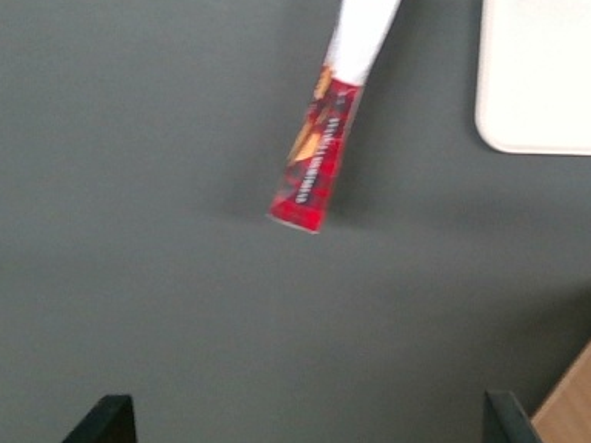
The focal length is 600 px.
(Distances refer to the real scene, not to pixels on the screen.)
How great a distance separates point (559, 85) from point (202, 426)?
0.490 meters

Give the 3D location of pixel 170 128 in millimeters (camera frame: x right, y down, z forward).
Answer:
(-114, -86, 561)

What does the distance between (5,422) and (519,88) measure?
2.064 ft

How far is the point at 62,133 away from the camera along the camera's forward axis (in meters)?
0.576

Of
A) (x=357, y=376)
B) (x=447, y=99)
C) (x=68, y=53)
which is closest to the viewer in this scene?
(x=447, y=99)

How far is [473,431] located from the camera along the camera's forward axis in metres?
0.602

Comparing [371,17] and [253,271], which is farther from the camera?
[253,271]

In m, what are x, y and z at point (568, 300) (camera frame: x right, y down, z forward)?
(0.262, 0.076, 0.551)

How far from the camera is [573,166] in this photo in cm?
51.7

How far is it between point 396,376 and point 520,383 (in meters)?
0.124

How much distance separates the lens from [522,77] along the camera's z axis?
50.3 cm

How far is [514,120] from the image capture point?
513 mm

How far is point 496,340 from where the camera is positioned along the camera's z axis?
572mm

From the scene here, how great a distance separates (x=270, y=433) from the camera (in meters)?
0.634

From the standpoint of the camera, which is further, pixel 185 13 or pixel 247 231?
pixel 247 231

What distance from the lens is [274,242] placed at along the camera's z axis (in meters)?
0.576

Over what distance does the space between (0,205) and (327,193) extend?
340 mm

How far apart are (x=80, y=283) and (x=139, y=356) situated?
94 mm

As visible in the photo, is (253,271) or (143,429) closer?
(253,271)

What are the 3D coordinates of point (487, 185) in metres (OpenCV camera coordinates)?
(0.176, -0.033, 0.533)

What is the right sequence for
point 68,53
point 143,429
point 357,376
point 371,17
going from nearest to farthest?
point 371,17 < point 68,53 < point 357,376 < point 143,429

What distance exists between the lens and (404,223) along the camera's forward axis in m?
0.553

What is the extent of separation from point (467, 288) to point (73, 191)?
38.8cm
